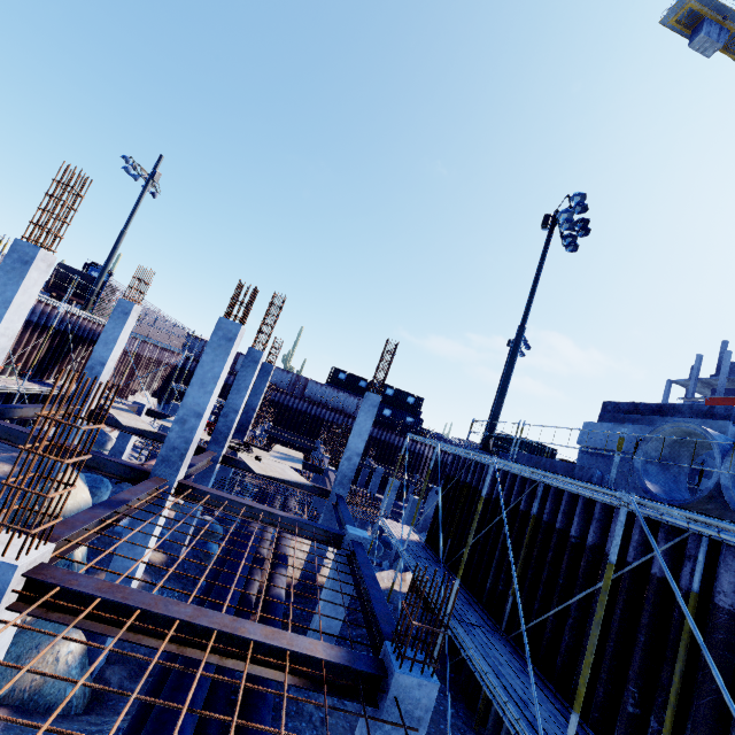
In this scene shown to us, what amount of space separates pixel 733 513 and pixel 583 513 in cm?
246

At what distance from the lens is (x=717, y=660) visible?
5160 millimetres

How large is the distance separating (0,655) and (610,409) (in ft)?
53.5

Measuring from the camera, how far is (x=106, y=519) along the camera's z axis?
650cm

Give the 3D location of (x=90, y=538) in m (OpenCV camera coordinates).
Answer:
(-4.44, 2.73, 5.88)

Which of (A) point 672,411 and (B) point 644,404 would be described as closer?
(A) point 672,411

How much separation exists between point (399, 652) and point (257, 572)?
8.60 meters

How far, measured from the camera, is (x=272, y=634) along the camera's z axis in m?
4.57

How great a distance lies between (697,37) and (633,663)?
5412 centimetres

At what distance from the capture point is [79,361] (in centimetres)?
2169

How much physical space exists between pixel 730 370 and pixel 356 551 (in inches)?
2906

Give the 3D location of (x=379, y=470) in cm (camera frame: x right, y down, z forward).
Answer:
(97, 828, 2959)

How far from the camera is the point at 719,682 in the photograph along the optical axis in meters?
3.75

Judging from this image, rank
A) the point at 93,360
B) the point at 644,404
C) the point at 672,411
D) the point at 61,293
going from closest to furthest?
the point at 672,411, the point at 644,404, the point at 93,360, the point at 61,293

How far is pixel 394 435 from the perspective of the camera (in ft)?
131

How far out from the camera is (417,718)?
4.46m

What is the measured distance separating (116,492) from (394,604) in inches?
509

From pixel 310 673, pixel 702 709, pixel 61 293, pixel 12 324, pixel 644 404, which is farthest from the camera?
pixel 61 293

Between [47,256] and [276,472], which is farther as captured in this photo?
[276,472]

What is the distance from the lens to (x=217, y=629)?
4309 mm

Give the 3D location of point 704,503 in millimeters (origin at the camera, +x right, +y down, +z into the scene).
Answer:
(6080, 2455, 6629)

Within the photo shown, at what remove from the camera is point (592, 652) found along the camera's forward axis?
17.0 feet

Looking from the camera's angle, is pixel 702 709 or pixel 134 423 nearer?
pixel 702 709
